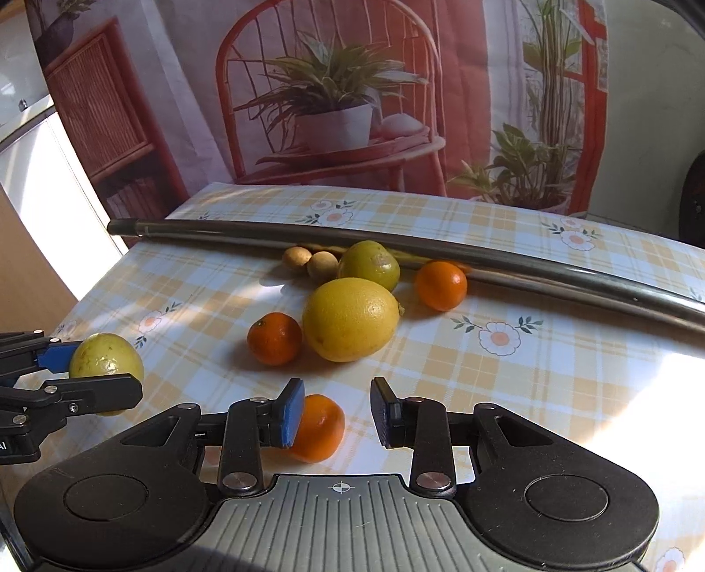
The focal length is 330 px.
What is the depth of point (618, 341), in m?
0.181
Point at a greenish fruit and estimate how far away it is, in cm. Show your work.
Location: (369, 264)
Opposite edges: (342, 256), (400, 271)
Size in the image = √((400 - 342)² + (271 - 256)²) = 60 px
Actual size ≈ 4.5 cm
Distance = focal length × actual size / size in the image = 330 × 4.5 / 60 = 24.8 cm
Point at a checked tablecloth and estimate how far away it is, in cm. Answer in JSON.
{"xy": [551, 379], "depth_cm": 18.1}
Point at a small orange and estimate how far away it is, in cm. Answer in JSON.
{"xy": [320, 427], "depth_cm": 16.7}
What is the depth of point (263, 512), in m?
0.046
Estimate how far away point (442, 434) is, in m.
0.078
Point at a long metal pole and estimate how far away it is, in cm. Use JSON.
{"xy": [529, 264], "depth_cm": 21.9}
